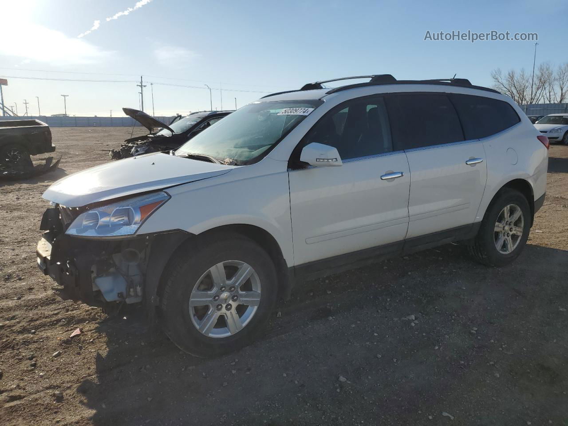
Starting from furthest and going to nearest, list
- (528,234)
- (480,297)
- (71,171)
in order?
1. (71,171)
2. (528,234)
3. (480,297)

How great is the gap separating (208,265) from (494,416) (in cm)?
198

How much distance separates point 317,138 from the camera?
3408mm

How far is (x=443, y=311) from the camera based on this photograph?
3791mm

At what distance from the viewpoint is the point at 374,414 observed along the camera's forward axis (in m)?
2.55

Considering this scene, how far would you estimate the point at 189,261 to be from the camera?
9.21 feet

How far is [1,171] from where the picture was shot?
38.0ft

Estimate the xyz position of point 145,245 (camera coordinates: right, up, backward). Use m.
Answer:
(-0.93, -0.22, -2.88)

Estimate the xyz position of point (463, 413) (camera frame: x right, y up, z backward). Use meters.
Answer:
(1.08, -1.20, -2.55)

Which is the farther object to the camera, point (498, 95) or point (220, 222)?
point (498, 95)

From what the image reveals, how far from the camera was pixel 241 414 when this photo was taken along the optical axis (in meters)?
2.58

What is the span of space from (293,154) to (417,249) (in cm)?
165

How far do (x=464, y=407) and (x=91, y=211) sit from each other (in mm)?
2647

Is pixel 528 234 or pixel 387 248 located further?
pixel 528 234

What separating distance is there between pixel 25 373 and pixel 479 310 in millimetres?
3627

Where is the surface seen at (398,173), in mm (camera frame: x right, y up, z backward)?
(981, 337, -3668)

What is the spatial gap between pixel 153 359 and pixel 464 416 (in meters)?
2.12

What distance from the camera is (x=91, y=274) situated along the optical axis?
2.76 meters

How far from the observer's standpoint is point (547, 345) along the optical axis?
10.7 ft

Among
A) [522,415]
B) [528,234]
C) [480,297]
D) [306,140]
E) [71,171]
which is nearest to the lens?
[522,415]

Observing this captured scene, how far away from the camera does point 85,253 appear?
275cm

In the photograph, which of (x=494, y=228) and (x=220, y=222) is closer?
(x=220, y=222)

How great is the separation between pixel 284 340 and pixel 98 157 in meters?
15.9
